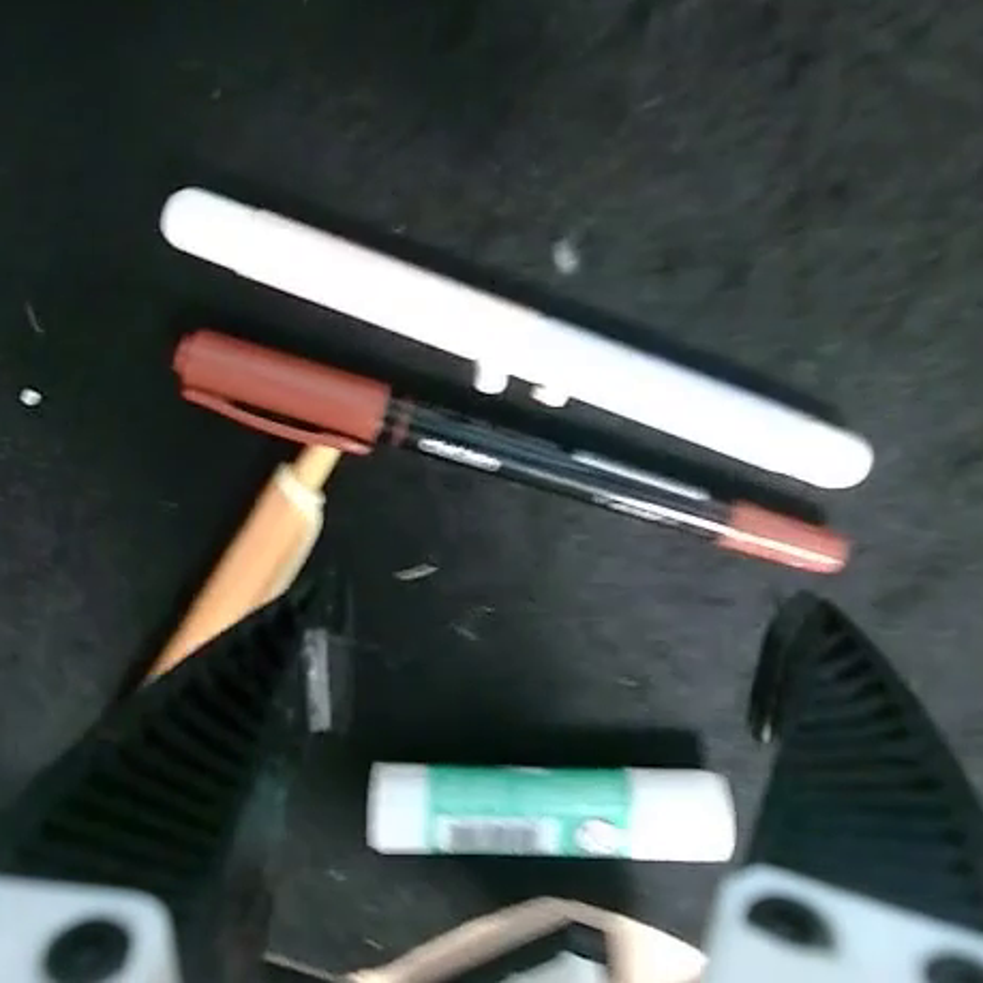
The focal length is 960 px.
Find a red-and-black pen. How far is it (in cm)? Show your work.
Location: (285, 395)
Opposite edges: (175, 362), (843, 564)
Span in the image = √((843 − 175)² + (564 − 362)²) = 698 px
Actual span ≈ 14.8 cm
Distance from the camera = focal length × actual span / span in the image = 960 × 14.8 / 698 = 20.4 cm
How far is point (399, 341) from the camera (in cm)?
19.6
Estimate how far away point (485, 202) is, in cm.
18.6
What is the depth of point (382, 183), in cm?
18.4
